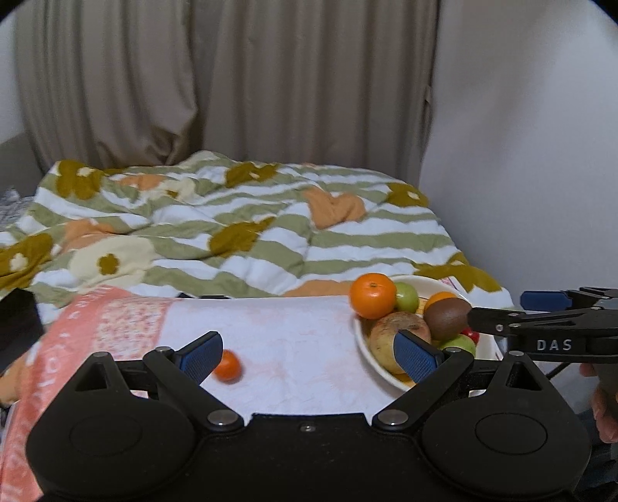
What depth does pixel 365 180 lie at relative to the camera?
3.861ft

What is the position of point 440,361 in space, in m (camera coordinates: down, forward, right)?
(0.035, 0.097, 0.050)

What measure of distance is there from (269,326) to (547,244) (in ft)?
2.570

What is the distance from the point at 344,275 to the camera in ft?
2.300

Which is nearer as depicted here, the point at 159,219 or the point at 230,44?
the point at 159,219

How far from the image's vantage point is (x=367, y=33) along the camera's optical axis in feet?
3.153

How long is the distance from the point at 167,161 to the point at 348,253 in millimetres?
1028

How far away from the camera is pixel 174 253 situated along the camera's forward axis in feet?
2.398

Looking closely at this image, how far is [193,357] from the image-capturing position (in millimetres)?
114

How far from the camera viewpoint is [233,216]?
0.895 metres

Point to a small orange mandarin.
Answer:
[228,366]

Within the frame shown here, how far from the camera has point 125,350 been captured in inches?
12.33

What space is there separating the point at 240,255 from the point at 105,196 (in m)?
0.619

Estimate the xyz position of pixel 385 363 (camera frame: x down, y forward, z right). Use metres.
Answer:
(0.103, 0.294, 0.084)

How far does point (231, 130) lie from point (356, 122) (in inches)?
24.13

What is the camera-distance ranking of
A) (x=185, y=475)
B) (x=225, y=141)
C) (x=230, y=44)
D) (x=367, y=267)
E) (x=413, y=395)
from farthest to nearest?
(x=225, y=141)
(x=230, y=44)
(x=367, y=267)
(x=413, y=395)
(x=185, y=475)

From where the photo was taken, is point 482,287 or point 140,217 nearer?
point 482,287

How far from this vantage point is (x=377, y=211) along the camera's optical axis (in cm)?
97.6
